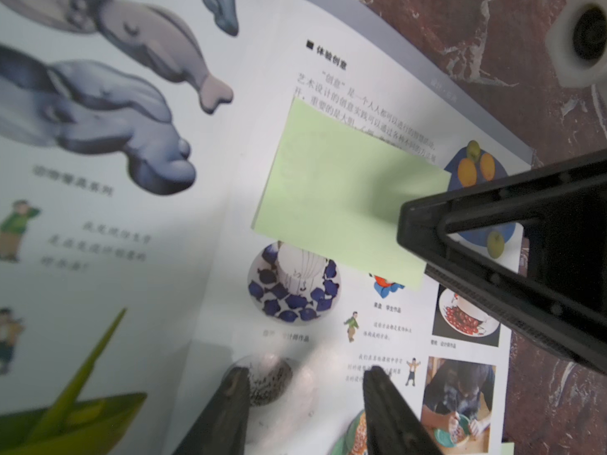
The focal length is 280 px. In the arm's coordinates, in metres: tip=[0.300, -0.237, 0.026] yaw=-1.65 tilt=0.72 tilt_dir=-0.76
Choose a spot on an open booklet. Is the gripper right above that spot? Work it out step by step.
Open booklet: pixel (81, 240)
Going straight down, the gripper lands at: (290, 363)
Offset right in the image ≈ -0.066 m
Offset up in the image ≈ 0.044 m
Image right, in the arm's axes = (cos(yaw), sin(yaw)) = (cos(-1.65), sin(-1.65)) = (-0.079, -0.997)
Image up, in the arm's axes = (-sin(yaw), cos(yaw)) = (0.997, -0.079)
Move = offset right * image right + offset up * image up = -0.066 * (-0.079, -0.997) + 0.044 * (0.997, -0.079) = (0.049, 0.062) m
New position = tip + move = (0.300, -0.237) + (0.049, 0.062) = (0.349, -0.175) m
Length of the move = sqrt(0.049^2 + 0.062^2) = 0.079 m
Lined up (within 0.02 m)? 0.079 >= 0.02, so no
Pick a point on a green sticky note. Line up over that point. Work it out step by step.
Green sticky note: pixel (339, 197)
Going straight down, the gripper lands at: (290, 363)
Offset right in the image ≈ 0.021 m
Offset up in the image ≈ 0.061 m
Image right, in the arm's axes = (cos(yaw), sin(yaw)) = (cos(-1.65), sin(-1.65)) = (-0.079, -0.997)
Image up, in the arm's axes = (-sin(yaw), cos(yaw)) = (0.997, -0.079)
Move = offset right * image right + offset up * image up = 0.021 * (-0.079, -0.997) + 0.061 * (0.997, -0.079) = (0.059, -0.026) m
New position = tip + move = (0.300, -0.237) + (0.059, -0.026) = (0.359, -0.263) m
Length of the move = sqrt(0.059^2 + (-0.026)^2) = 0.064 m
Lined up before moving (within 0.02 m)? 0.064 >= 0.02, so no
